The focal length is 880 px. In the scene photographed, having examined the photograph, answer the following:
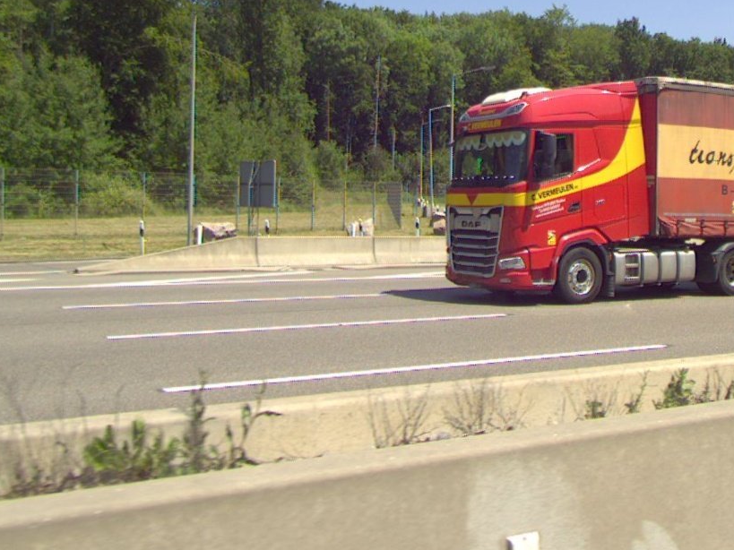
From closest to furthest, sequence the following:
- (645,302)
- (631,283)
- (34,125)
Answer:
(645,302)
(631,283)
(34,125)

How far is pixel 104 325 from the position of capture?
8470 mm

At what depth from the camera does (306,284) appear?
17.5 meters

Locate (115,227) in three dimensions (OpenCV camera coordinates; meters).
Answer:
(-9.58, -1.77, 34.37)

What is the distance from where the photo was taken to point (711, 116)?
16.6 metres

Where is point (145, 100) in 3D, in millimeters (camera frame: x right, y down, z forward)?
(-14784, -11273, 59376)

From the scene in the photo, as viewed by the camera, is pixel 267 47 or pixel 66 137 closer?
pixel 66 137

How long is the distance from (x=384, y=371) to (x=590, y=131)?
8.63 metres

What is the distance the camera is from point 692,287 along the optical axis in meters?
17.1

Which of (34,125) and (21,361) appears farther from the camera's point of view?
(34,125)

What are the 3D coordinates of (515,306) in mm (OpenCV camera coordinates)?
(2352, 470, 13809)

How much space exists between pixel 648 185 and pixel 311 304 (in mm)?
6754

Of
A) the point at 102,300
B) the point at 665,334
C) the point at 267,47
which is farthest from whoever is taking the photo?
the point at 267,47

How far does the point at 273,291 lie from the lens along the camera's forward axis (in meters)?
15.8

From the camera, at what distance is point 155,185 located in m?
51.8

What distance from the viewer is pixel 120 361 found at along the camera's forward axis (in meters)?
8.77

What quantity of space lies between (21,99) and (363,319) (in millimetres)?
36112

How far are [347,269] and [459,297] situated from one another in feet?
21.8

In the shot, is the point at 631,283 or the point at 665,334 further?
the point at 631,283

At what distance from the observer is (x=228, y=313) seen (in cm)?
1282

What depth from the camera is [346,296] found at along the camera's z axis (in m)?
14.8

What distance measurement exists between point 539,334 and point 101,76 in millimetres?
52994

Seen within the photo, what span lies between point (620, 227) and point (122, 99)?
5203 cm
